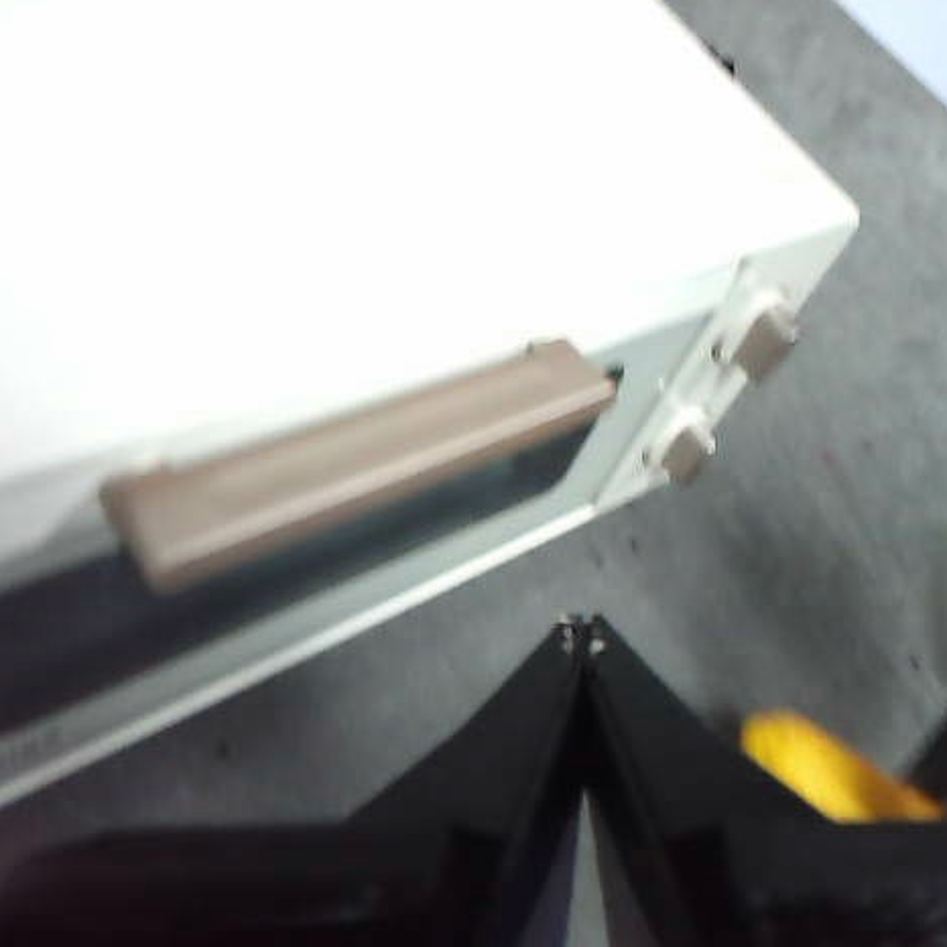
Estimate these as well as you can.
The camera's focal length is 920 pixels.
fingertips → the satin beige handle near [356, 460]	4.7 inches
